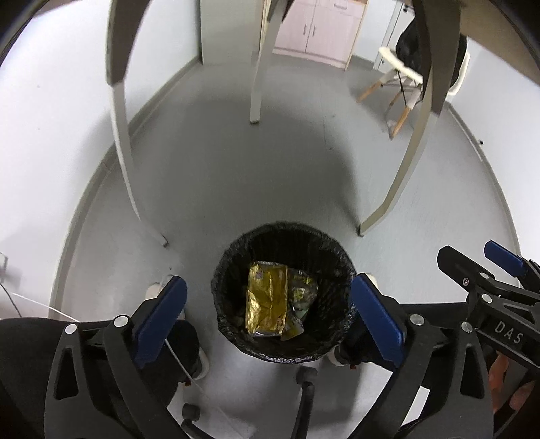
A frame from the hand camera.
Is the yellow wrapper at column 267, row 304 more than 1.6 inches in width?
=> yes
